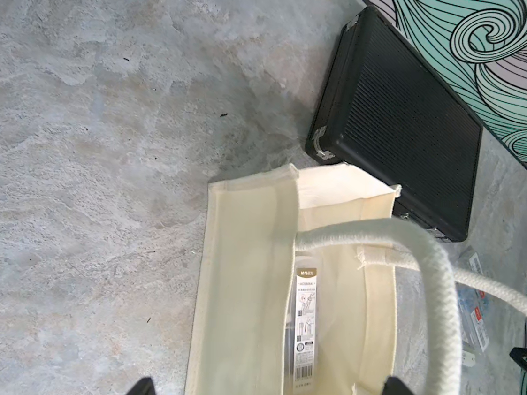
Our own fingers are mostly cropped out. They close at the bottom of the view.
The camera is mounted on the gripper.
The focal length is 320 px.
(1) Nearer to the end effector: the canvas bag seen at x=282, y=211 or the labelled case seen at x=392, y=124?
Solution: The canvas bag
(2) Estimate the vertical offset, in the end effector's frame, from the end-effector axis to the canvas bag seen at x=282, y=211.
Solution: 0.8 inches down
